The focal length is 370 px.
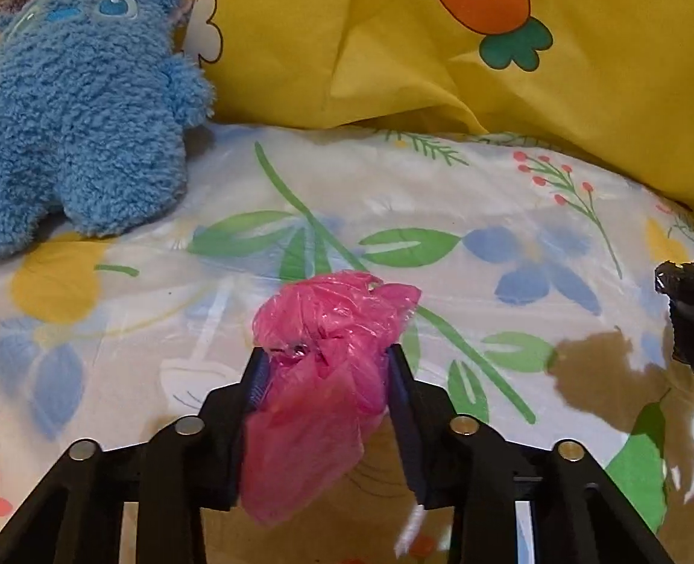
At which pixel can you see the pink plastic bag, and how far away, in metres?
[325, 366], 0.108 metres

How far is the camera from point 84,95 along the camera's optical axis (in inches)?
5.33

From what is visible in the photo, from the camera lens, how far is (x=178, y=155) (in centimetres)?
18.2

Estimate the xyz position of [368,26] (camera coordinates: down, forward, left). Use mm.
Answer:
(-167, 199, -16)

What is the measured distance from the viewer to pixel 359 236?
7.56 inches

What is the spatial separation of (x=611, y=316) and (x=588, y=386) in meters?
0.061

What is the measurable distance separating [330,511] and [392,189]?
178 millimetres

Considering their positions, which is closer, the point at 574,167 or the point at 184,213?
the point at 184,213

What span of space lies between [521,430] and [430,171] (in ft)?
0.568

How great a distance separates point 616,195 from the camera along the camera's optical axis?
252mm

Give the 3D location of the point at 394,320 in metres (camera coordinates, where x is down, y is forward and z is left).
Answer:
(0.013, 0.125, -0.016)

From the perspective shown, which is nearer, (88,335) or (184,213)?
(88,335)

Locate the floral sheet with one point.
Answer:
[102,318]

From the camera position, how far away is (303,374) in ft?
0.348

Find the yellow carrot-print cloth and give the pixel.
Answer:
(602, 34)

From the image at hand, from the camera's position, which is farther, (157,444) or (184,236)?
(184,236)

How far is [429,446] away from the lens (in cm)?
7.6

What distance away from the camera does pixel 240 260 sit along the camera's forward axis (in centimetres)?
17.3

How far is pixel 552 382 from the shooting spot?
15.5 centimetres

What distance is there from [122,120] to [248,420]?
0.538 ft

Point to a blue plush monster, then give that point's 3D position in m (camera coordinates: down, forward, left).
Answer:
(72,106), at (-0.090, 0.134, 0.141)
